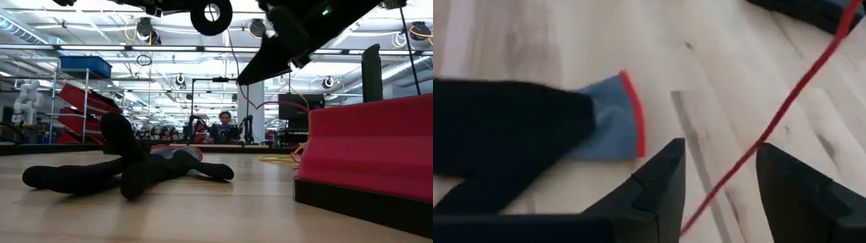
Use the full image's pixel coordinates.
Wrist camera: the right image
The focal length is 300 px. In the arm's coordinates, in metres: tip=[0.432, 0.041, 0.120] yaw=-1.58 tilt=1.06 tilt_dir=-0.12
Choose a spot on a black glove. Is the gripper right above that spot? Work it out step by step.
Black glove: at (486, 132)
Spot straight below the gripper: (674, 241)
Gap right in the picture ≈ -0.137 m
Gap up in the picture ≈ 0.059 m
Picture right, in the arm's axes = (cos(yaw), sin(yaw)) = (cos(-1.58), sin(-1.58)) = (-0.009, -1.000)
Picture up, in the arm's axes = (-sin(yaw), cos(yaw)) = (1.000, -0.009)
Move = gap right × picture right + gap up × picture up = -0.137 × (-0.009, -1.000) + 0.059 × (1.000, -0.009) = (0.060, 0.136) m
Goal = tip + move = (0.432, 0.041) + (0.060, 0.136) = (0.492, 0.177) m
Distance to move = √(0.060² + 0.136²) = 0.149 m
Lined up (within 0.02 m)? 0.149 ≥ 0.02, so no
